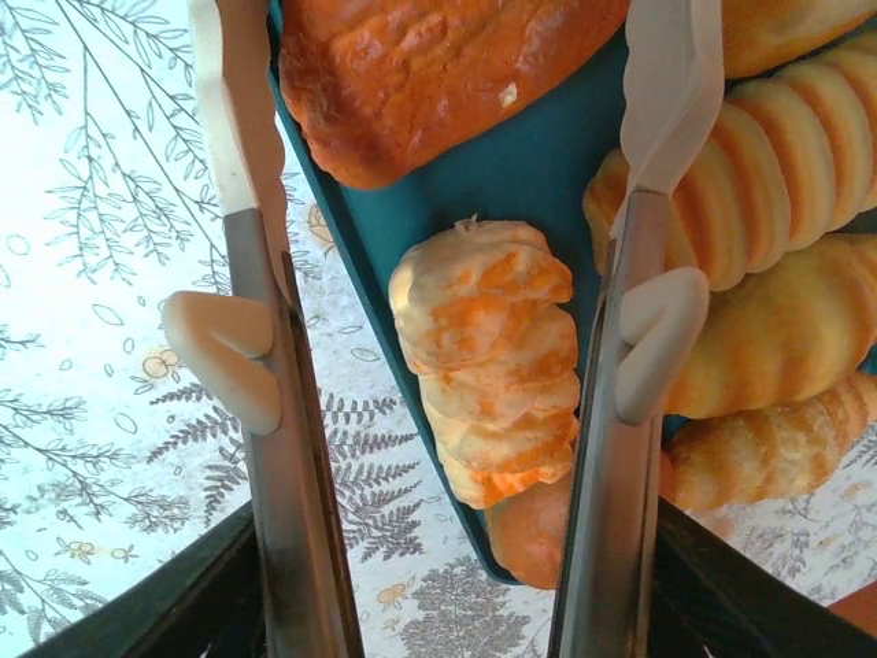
TCP to the orange bun @ (425, 69) along tool axis: 83 mm
the pale croissant @ (488, 357) lateral offset from jaws: right: 13 mm
Wrist image vertical direction from the gripper's centerline for the orange bun @ (425, 69): up
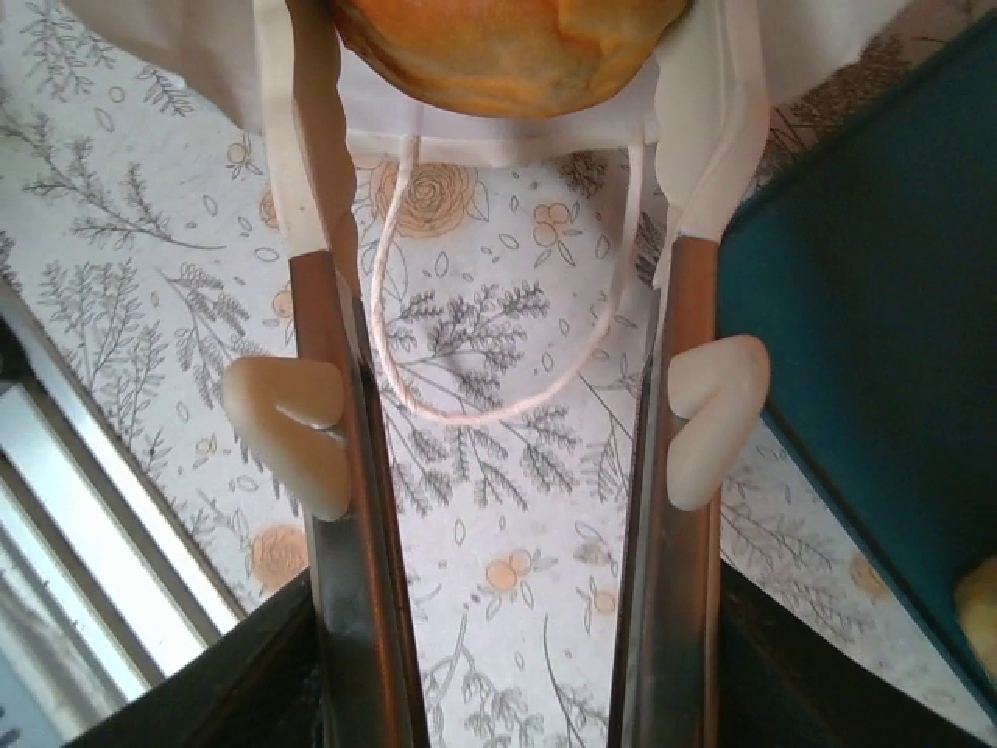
TCP to the teal tray @ (873, 310) along tool axis: 144 mm
the teal tray @ (873, 310) lateral offset from jaws: right: 138 mm
Wrist image vertical direction from the gripper's centerline for the round golden-brown bun @ (508, 39): up
